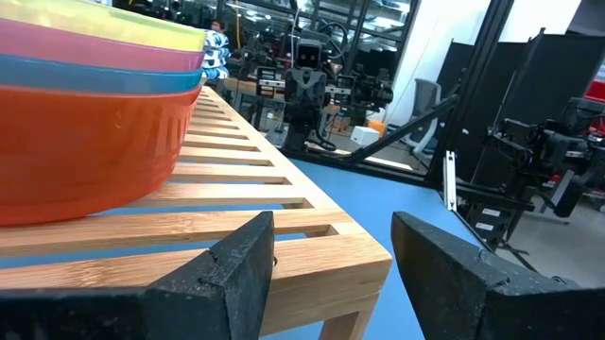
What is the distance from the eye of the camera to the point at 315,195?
0.17 m

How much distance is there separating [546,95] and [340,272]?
128.64 inches

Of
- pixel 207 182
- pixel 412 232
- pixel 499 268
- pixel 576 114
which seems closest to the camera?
pixel 499 268

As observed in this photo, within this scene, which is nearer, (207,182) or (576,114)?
(207,182)

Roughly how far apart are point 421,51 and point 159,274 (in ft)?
13.49

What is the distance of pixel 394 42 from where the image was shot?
364.8 cm

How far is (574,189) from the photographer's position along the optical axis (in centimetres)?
74.7

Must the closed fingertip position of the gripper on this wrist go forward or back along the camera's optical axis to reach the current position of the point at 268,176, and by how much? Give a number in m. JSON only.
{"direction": "forward", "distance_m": 0.075}

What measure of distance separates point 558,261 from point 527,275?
11.846 feet

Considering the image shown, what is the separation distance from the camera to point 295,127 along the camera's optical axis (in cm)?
74.4

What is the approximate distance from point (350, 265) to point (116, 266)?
83mm

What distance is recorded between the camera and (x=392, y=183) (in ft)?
2.56

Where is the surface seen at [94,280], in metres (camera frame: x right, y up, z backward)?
(-0.061, -0.031, -0.088)

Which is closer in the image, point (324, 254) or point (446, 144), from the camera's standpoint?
point (324, 254)

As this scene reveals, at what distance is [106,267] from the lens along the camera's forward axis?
9.3 cm

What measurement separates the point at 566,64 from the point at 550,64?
0.381 feet

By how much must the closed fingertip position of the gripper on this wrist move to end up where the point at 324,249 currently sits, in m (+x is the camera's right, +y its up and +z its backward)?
(-0.002, -0.014, -0.021)

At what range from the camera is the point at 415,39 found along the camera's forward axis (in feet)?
11.88

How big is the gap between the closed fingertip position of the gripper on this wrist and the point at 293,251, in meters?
0.03

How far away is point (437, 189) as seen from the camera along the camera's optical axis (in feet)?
2.65

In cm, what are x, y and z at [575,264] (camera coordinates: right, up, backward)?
(247.2, -84.0, -277.0)

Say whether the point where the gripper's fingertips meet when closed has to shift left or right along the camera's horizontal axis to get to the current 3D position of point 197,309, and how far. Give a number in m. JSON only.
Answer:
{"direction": "left", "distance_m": 0.027}

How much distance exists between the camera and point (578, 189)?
742 millimetres

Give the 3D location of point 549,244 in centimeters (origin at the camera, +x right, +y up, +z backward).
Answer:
(248.8, -72.2, -307.8)

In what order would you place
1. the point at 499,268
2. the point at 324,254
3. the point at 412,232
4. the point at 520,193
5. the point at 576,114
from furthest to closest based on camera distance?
the point at 520,193, the point at 576,114, the point at 324,254, the point at 412,232, the point at 499,268

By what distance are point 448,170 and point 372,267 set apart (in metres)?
0.69
